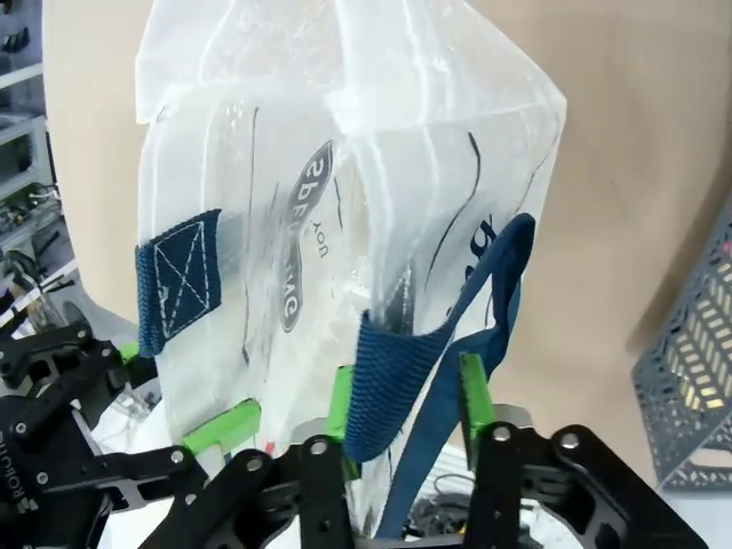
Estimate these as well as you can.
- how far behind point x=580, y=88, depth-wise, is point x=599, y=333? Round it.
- 0.11 metres
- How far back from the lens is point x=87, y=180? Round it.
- 0.49 metres
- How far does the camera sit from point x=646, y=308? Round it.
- 0.35 metres
